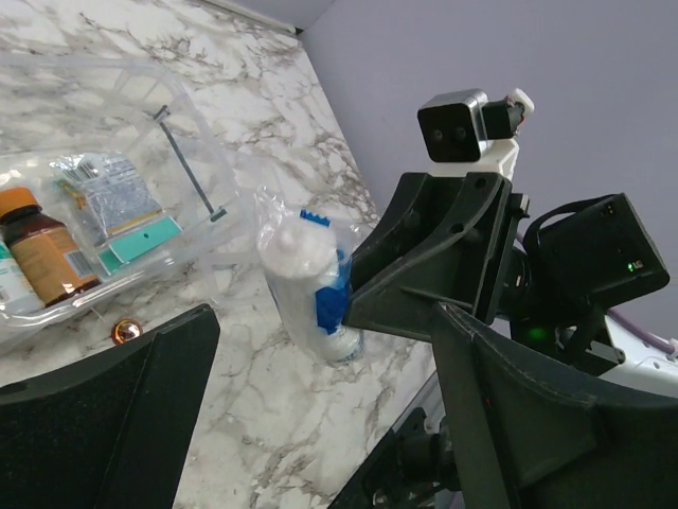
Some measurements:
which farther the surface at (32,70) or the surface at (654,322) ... surface at (654,322)
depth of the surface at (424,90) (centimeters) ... 78.1
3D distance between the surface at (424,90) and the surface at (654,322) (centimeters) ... 55.6
